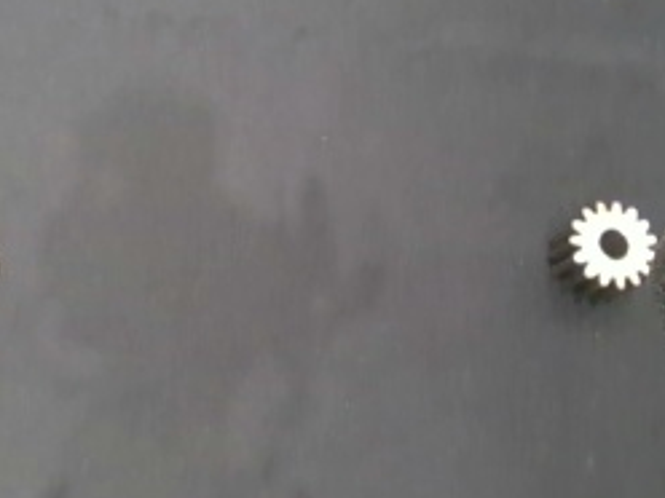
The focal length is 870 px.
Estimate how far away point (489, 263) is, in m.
0.42
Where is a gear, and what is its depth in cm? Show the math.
Position in the image: (607, 247)
Opposite edges: (571, 285), (639, 217)
Size in the image = √((639 − 571)² + (285 − 217)²) = 96 px
Actual size ≈ 4.6 cm
Distance = focal length × actual size / size in the image = 870 × 4.6 / 96 = 41.7 cm
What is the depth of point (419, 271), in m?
0.41
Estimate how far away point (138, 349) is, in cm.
38.8
